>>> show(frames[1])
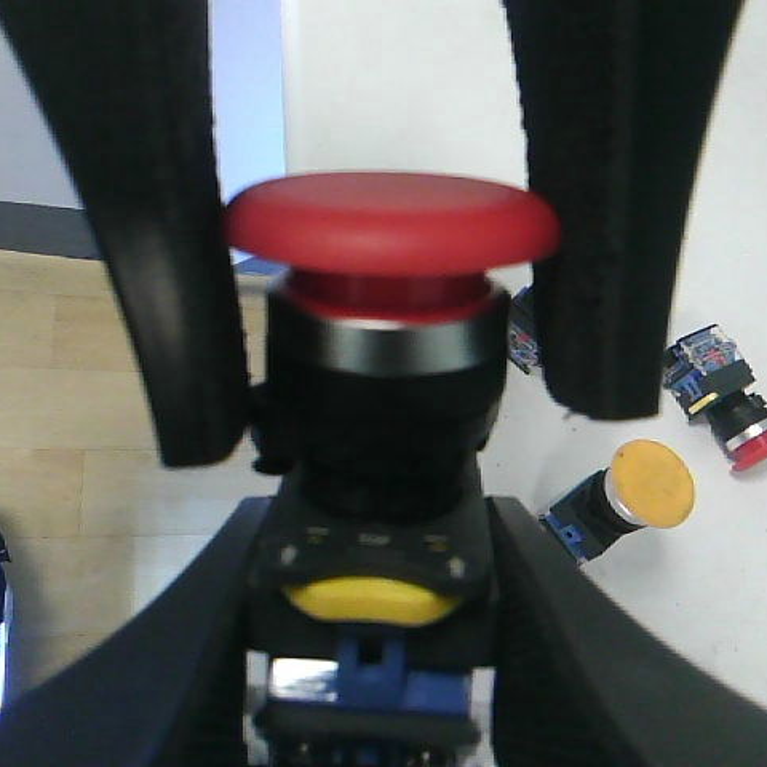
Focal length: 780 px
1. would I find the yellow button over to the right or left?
Right
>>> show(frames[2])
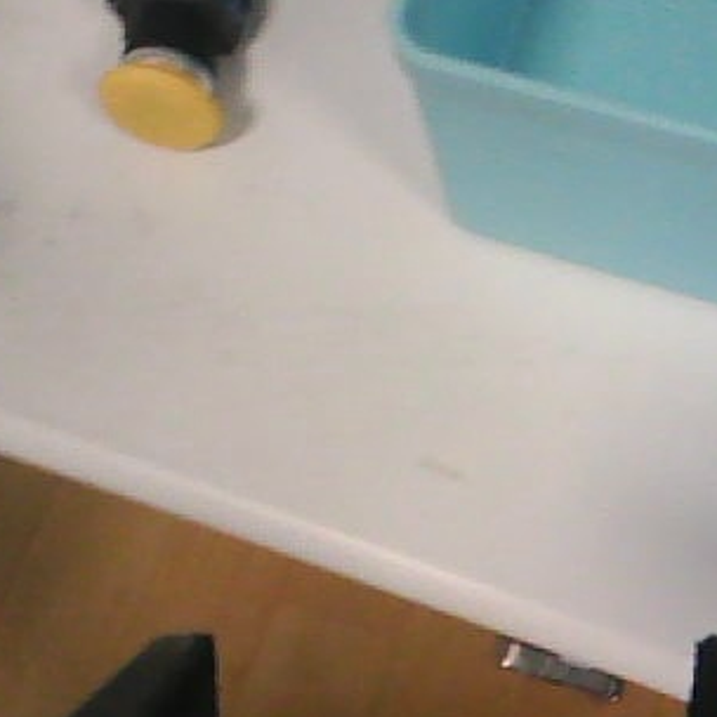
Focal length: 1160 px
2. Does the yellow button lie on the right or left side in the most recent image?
Left
